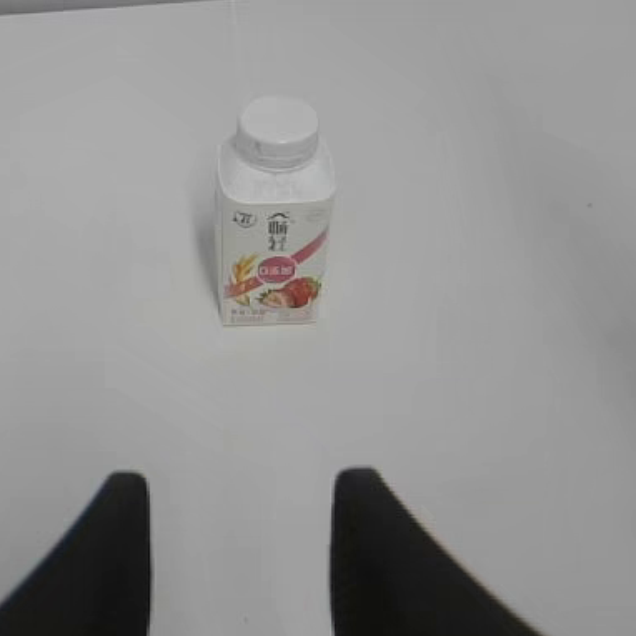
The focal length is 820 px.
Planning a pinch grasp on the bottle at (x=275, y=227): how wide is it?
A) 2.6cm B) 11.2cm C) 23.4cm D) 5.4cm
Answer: D)
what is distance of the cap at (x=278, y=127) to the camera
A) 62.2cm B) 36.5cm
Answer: B)
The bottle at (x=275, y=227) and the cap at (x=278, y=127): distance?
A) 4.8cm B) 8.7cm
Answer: A)
